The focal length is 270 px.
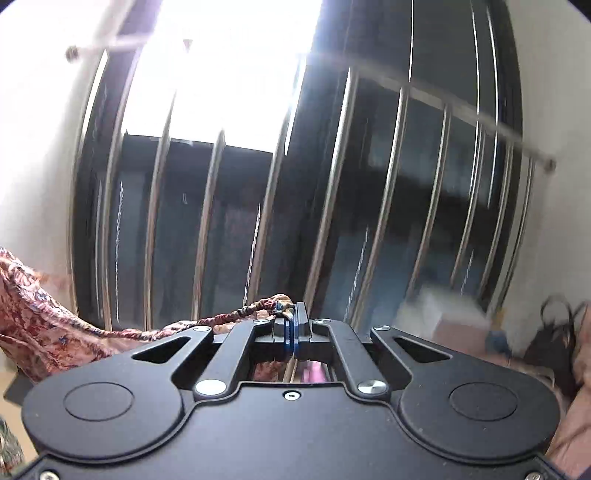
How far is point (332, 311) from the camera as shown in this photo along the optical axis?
69.1 cm

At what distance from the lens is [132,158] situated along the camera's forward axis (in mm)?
565

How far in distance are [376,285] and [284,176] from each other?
34.6 cm

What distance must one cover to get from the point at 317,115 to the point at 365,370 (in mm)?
628

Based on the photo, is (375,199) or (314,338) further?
(375,199)

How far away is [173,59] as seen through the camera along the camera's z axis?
0.524m

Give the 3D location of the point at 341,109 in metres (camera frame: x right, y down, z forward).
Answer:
(0.117, -0.307, 0.590)

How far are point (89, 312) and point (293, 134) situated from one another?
778 mm

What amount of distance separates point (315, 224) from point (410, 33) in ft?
2.248

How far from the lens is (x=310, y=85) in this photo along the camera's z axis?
22.98 inches

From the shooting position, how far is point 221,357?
6.8 cm

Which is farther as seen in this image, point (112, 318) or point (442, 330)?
point (112, 318)

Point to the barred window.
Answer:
(296, 203)

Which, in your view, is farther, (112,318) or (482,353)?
(112,318)

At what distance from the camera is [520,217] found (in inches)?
25.82

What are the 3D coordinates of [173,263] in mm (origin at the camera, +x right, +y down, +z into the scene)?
(-281, 55, 618)

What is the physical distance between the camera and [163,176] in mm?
572

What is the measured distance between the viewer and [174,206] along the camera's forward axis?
0.593 meters
